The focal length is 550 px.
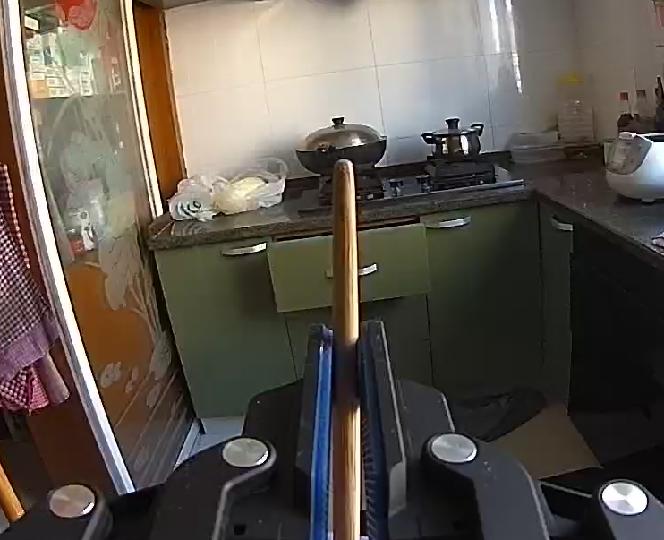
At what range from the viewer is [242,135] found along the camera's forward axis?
2.189 m

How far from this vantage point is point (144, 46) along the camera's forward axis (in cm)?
186.9

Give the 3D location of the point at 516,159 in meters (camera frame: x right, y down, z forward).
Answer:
(0.743, -0.432, 2.097)

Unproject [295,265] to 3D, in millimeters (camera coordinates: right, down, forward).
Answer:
(-109, -13, 1663)

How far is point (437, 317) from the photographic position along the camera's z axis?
1.800 meters

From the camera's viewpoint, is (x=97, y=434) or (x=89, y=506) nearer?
(x=89, y=506)

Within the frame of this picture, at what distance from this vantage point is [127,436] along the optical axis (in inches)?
56.93

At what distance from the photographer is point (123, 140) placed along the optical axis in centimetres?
169.3

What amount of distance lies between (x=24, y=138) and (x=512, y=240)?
4.724 feet

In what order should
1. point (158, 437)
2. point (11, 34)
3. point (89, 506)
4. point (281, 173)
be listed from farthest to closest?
point (281, 173), point (158, 437), point (11, 34), point (89, 506)

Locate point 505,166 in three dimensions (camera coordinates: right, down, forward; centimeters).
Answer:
(67.2, -39.3, 203.7)

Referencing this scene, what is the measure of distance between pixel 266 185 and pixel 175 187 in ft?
1.303

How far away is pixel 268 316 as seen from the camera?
1.821 metres

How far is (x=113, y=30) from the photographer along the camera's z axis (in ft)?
5.312

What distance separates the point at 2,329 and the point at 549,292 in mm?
1602

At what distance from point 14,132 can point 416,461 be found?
49.23 inches

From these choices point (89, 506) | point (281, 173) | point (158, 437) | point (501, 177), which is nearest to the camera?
point (89, 506)

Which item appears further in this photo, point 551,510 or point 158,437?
point 158,437

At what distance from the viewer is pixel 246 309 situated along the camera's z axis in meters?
1.816

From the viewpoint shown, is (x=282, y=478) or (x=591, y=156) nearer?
(x=282, y=478)

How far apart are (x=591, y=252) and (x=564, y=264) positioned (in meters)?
0.228

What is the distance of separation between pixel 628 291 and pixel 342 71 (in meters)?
1.448

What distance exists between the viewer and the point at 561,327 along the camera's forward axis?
163.5 cm
